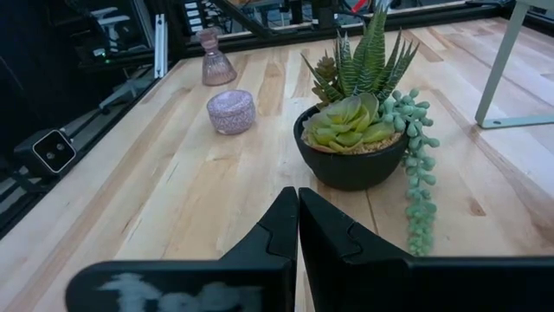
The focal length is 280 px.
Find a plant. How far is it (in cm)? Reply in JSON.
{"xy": [339, 128], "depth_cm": 22.1}
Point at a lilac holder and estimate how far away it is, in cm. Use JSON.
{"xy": [231, 109], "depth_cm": 35.0}
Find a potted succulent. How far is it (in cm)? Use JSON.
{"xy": [360, 135], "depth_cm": 21.6}
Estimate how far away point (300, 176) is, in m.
0.292
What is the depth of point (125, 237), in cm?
26.1
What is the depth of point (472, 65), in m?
0.432
